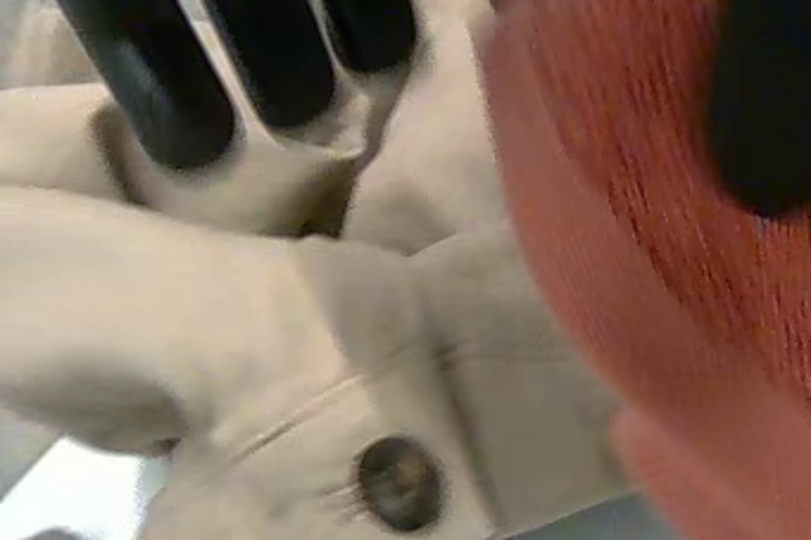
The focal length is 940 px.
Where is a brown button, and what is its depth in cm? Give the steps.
Pixel: (395, 472)
Edge pixels: (399, 438), (399, 531)
Size in the image = 531 - 438 = 93 px
Actual size ≈ 1.7 cm
Depth = focal length · actual size / size in the image = 940 · 1.7 / 93 = 17.2 cm
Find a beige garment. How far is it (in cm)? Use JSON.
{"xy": [148, 310], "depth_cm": 22.0}
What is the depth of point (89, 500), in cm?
43.4
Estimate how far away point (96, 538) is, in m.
0.391
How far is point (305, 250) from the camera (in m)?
0.212
